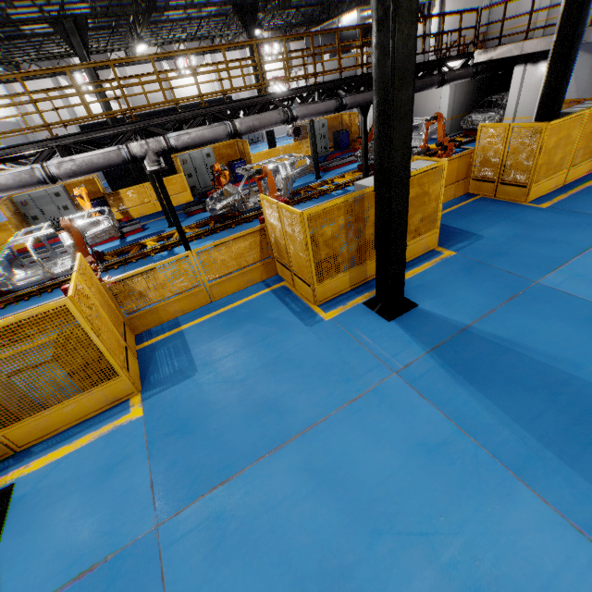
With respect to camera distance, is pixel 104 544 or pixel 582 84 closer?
pixel 104 544

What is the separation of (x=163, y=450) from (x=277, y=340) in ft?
8.89

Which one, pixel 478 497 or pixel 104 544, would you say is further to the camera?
pixel 104 544

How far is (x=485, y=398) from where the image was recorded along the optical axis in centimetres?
439

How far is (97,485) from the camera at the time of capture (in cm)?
430

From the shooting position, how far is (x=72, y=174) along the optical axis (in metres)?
7.60

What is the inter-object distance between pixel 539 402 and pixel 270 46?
36.8m

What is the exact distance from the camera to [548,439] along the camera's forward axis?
12.5 ft

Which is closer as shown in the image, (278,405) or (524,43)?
(278,405)

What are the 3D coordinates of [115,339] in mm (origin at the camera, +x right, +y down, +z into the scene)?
(-3432, 816, 5617)

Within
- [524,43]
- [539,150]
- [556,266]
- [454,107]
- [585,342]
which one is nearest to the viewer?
[585,342]

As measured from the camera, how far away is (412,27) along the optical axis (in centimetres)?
378

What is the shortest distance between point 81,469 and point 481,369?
6463 millimetres

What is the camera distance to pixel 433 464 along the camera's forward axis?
379 centimetres

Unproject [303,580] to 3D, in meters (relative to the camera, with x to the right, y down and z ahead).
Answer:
(0.08, 2.98, 3.10)

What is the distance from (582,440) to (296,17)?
34.5 metres

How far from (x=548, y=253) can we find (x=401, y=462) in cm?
646

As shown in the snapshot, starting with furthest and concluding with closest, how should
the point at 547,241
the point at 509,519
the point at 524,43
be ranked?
the point at 524,43 → the point at 547,241 → the point at 509,519

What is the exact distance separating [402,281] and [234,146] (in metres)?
16.5

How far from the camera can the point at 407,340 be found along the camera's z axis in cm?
556

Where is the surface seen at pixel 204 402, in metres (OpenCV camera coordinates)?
(-1.59, 1.87, 5.18)

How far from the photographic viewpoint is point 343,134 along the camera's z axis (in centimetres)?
2073

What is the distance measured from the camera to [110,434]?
4969 millimetres
